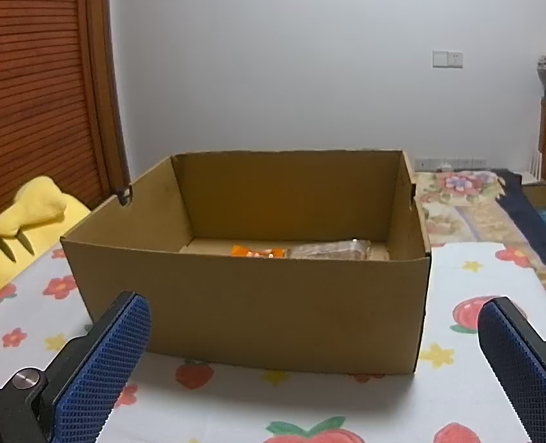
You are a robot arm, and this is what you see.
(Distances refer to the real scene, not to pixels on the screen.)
Quick check: how far is the point at (26, 156) from the point at (168, 339)? Roughly is fine. Write numbers in words. Thirty-seven inches
I want to know how far the point at (352, 438) is from the camera. Roughly is fine. Write numbers in words. Ten inches
Which is the closer of the two, the point at (29, 69) or the point at (313, 160)? The point at (313, 160)
From where this photo was taken, how far away is the point at (26, 156)? Roughly is fine. Write numbers in words. Thirty-nine inches
Depth reading at the point at (168, 339)? Roughly is fine. Write numbers in words. Thirteen inches
